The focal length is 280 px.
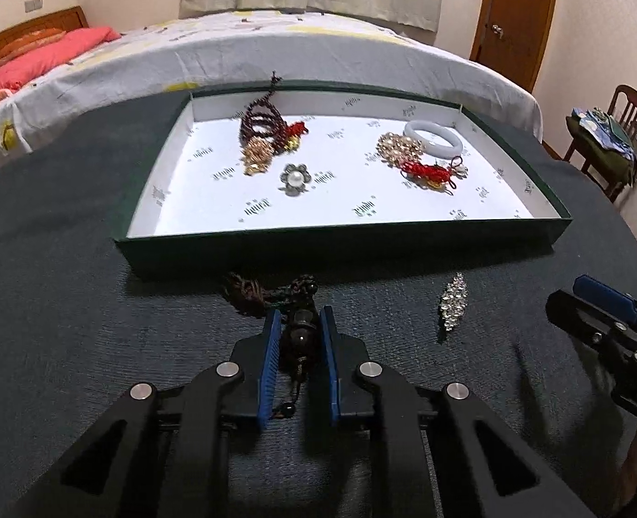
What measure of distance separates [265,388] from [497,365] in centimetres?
12.9

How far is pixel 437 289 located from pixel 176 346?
0.143m

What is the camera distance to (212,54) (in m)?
0.377

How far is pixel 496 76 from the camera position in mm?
432

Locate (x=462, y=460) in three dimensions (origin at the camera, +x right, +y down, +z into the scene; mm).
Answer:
(33, 46, 46)

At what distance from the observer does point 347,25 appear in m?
0.666

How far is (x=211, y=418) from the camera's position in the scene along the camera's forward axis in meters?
0.057

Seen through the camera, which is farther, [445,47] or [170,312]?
[445,47]

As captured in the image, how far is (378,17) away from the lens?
124.0 cm

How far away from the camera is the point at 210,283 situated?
0.141m

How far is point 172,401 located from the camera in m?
0.065

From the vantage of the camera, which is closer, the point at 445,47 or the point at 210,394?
the point at 210,394

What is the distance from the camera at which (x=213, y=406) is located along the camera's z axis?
0.061 meters

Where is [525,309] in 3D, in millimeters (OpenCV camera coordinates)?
(139, 35, 151)

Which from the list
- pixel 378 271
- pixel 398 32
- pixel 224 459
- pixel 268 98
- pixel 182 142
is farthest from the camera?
pixel 398 32

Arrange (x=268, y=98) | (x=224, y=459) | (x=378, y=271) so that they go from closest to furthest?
(x=224, y=459), (x=378, y=271), (x=268, y=98)

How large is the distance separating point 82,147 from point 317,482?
0.371 meters

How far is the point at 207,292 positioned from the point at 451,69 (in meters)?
0.584

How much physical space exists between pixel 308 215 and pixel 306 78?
377 millimetres

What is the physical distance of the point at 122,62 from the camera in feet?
1.131

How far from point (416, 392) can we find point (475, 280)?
0.376 ft

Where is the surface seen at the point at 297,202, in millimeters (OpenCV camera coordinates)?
(-14, -37, 186)

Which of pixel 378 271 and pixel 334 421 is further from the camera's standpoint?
pixel 378 271
